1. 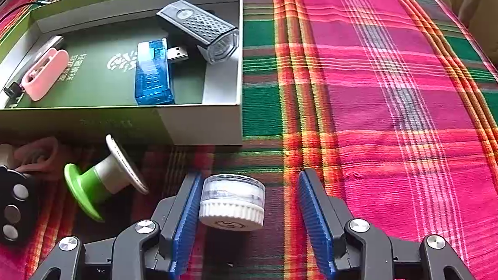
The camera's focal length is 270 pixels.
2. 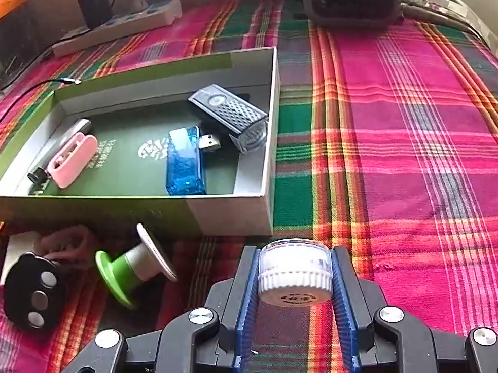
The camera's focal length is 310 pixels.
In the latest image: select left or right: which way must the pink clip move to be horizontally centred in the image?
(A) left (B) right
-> (B) right
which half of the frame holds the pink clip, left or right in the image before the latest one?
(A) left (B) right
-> (A) left
